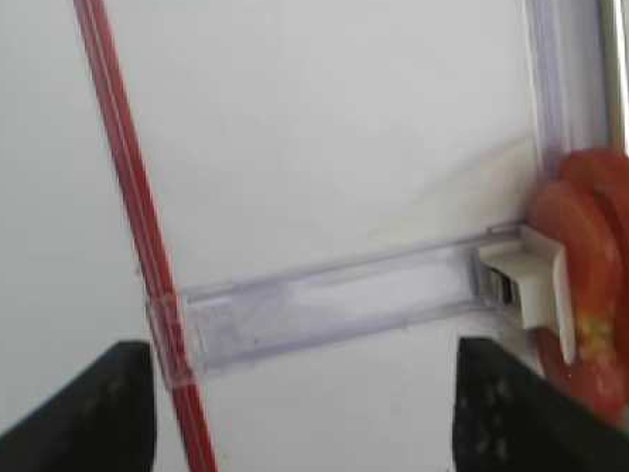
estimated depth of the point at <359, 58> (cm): 26
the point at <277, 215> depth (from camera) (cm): 27
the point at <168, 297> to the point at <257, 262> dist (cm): 4
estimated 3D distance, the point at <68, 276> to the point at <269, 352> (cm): 9
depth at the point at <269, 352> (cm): 29
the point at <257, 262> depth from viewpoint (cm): 28
